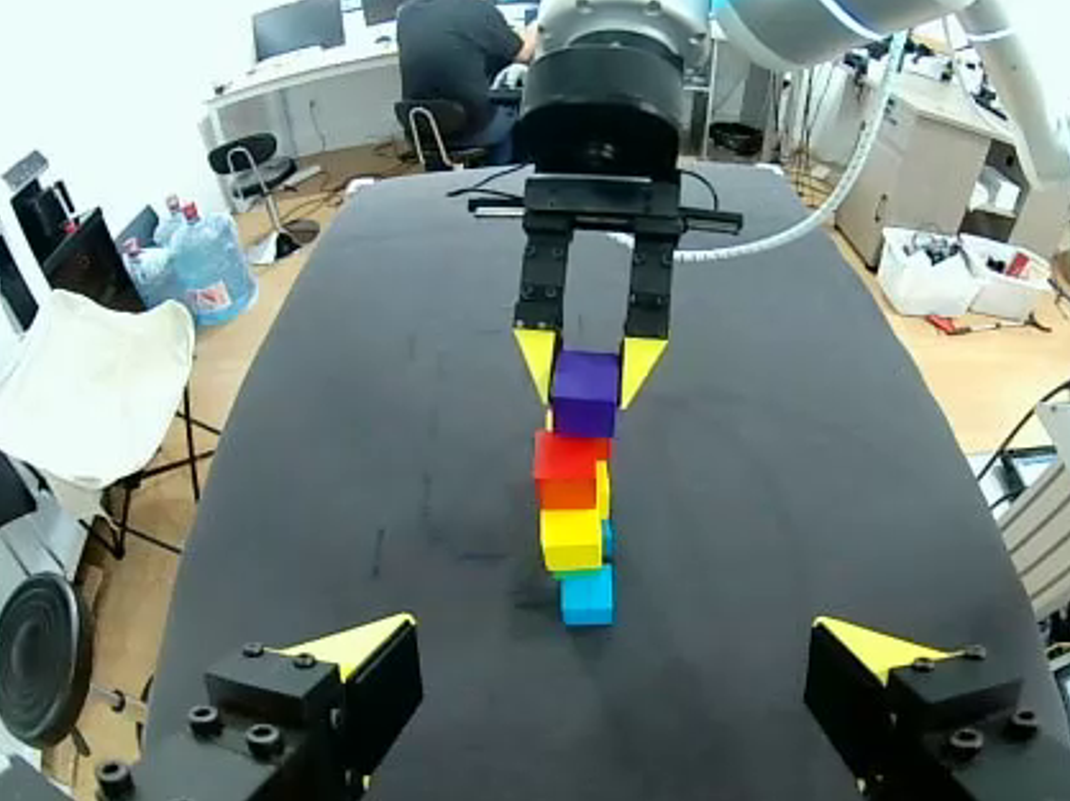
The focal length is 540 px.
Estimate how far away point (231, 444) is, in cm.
40.7
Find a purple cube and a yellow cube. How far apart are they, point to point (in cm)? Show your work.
Purple cube: pixel (582, 377), depth ≈ 25.3 cm
Yellow cube: pixel (572, 533), depth ≈ 27.4 cm
Offset across the image ≈ 7.8 cm
Depth offset = 27.4 - 25.3 = 2.1 cm
Distance = √(offset across the image² + depth offset²) = √(7.8² + 2.1²) = 8.1 cm
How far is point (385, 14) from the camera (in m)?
2.056
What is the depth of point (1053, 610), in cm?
53.8
